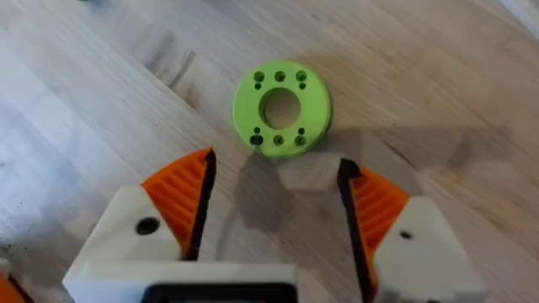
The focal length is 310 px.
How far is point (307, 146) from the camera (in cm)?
26.7
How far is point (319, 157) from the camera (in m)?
0.28
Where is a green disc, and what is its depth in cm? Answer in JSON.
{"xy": [285, 75], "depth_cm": 27.8}
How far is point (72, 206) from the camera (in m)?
0.34
